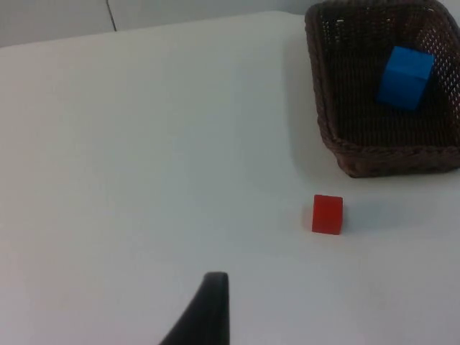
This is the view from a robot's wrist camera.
(1) If you slide a sheet of paper up over the printed photo from its bottom edge, which of the small blue block at (407, 70) or the small red block at (328, 208) gets hidden first?
Solution: the small red block
(2) If the photo were rotated a quarter turn clockwise, would the small red block at (328, 208) end up nearer the bottom or top?
Solution: bottom
(3) Sorting by position in the frame with the lowest in the image listed first, which of the small blue block at (407, 70) or the small red block at (328, 208) comes first?
Solution: the small red block
(4) Which way should the gripper drift, left or right, to bump into the small blue block at (407, 70)?
Solution: right
(5) If told to leave out the narrower object, which of the small red block at (328, 208) or the small blue block at (407, 70) would you keep?
Solution: the small blue block
